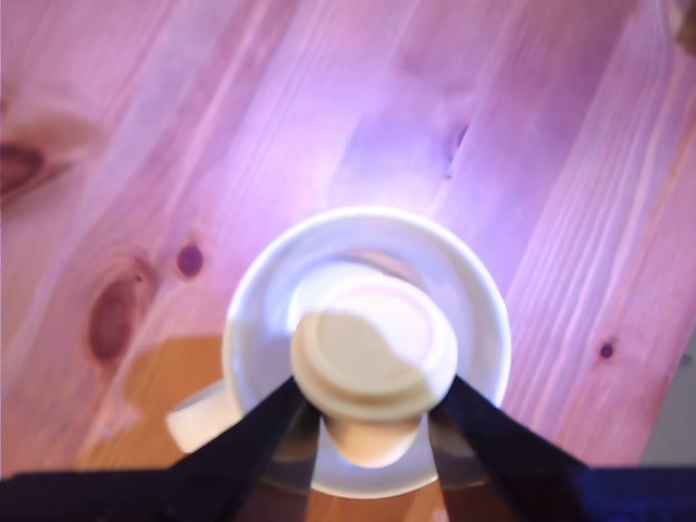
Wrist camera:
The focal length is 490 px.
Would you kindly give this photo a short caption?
A gripper holds a small cream-white object above a white cup on a wooden table.
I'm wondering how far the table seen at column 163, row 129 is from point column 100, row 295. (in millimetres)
79 mm.
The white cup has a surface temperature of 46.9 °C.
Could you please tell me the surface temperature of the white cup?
46.9 °C
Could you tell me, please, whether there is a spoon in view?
No, there isn't.
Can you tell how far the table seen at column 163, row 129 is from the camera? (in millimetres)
223 mm.
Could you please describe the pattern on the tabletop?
It has a wood grain with streaky lines and several dark knots.
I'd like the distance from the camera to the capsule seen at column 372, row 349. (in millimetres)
99 mm.
